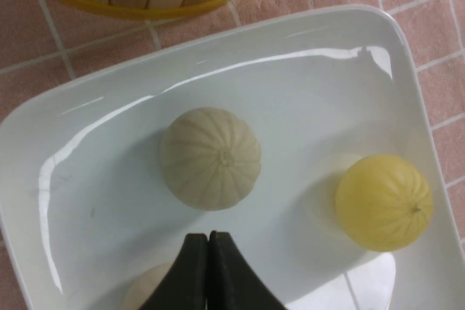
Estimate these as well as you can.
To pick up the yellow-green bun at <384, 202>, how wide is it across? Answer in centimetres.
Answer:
5.1 cm
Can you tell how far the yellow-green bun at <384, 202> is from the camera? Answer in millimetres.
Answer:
202 mm
